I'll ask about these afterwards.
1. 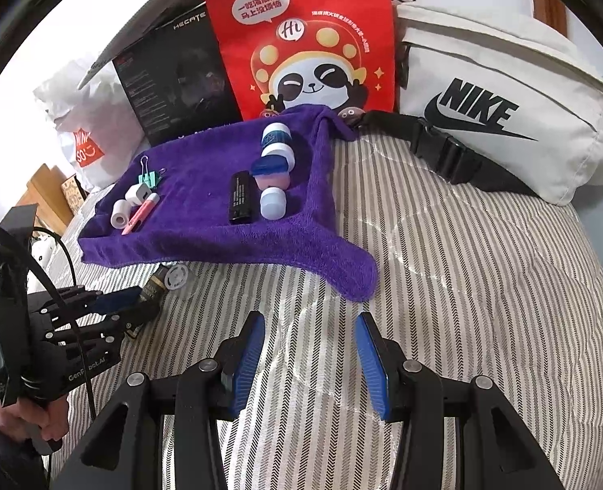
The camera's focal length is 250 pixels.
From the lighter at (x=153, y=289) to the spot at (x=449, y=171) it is 312 mm.
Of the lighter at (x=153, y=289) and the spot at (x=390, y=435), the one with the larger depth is the lighter at (x=153, y=289).
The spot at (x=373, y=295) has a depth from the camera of 167 mm.
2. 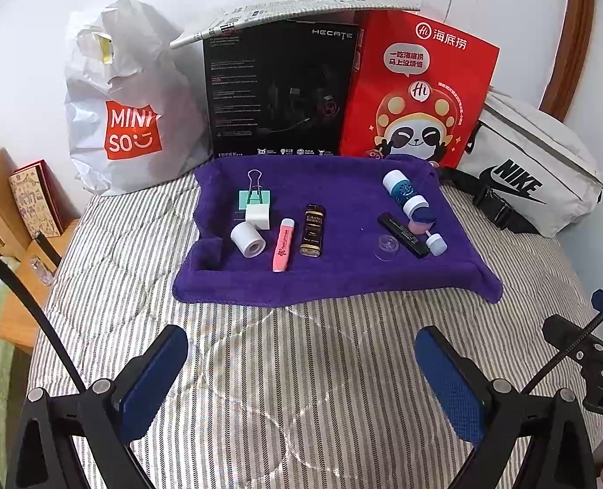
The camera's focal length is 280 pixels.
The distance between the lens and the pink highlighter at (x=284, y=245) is 310 mm.
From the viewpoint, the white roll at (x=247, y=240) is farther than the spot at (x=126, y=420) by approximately 241 mm.
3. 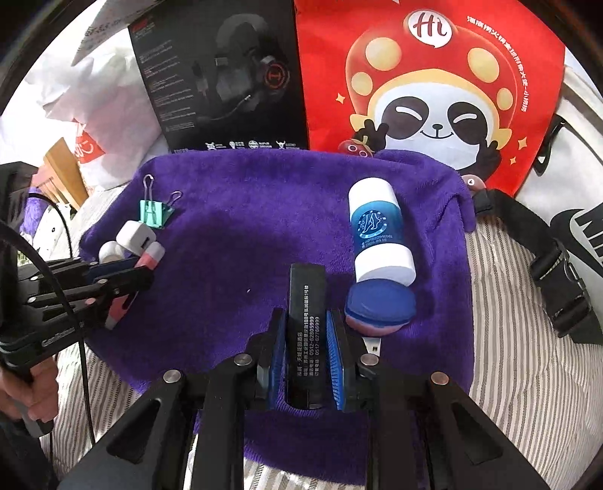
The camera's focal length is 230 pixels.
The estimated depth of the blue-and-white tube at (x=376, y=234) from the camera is 128 mm.
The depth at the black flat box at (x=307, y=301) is 120 mm.
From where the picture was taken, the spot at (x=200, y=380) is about 68 mm away.
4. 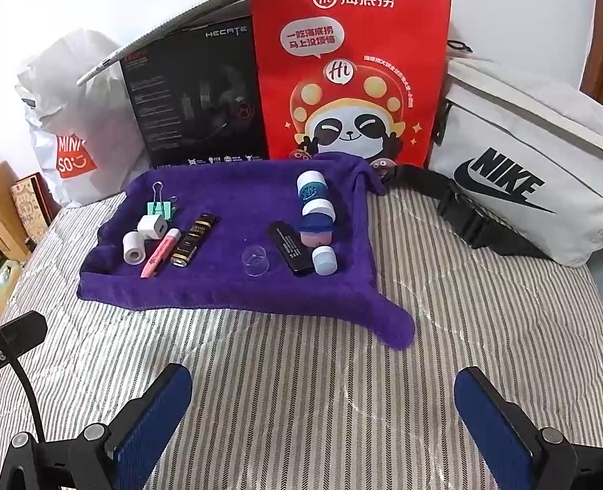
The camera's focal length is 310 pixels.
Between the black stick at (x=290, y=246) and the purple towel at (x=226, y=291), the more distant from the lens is the black stick.
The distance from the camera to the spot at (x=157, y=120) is 417 mm.
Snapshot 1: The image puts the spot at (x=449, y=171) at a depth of 219 mm.
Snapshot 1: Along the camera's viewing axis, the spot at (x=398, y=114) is 282 mm out.
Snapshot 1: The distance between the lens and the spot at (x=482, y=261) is 164 mm.
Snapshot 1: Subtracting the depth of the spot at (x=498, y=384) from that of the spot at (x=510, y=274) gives 46 mm.
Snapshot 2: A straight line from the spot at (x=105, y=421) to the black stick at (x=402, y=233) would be 348 mm long.
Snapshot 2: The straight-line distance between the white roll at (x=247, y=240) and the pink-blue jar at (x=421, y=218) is 217 mm.
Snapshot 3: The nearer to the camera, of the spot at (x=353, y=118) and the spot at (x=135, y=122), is the spot at (x=353, y=118).
